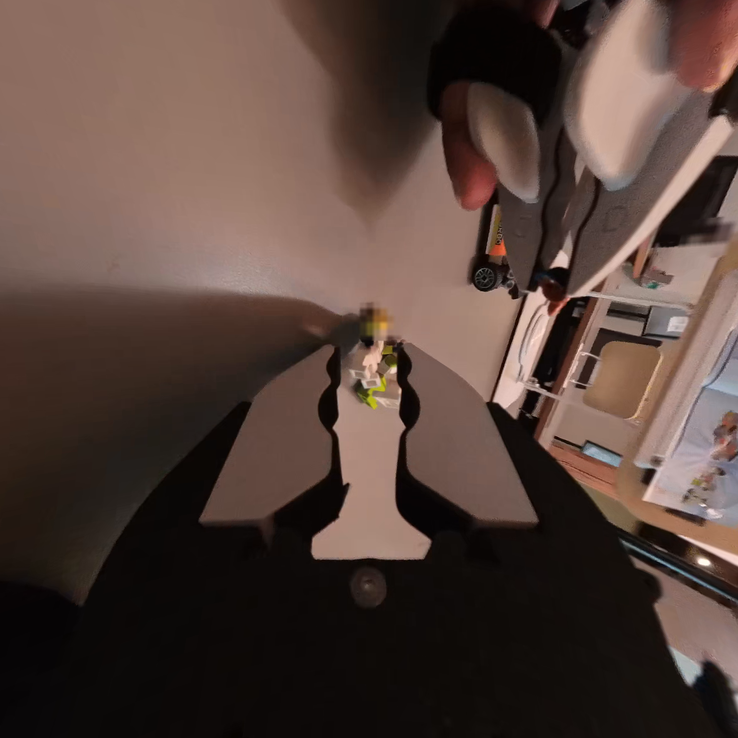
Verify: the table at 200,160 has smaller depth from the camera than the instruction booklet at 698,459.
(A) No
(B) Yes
(B)
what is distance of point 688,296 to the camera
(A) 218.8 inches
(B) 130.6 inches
(B)
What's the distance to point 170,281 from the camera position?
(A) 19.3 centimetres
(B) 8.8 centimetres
(B)
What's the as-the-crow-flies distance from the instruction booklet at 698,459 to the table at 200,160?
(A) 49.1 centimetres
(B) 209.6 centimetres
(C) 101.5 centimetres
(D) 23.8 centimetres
(A)
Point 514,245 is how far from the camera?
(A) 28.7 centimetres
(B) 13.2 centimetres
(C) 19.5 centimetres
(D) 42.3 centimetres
(B)
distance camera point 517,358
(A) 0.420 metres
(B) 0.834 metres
(A)
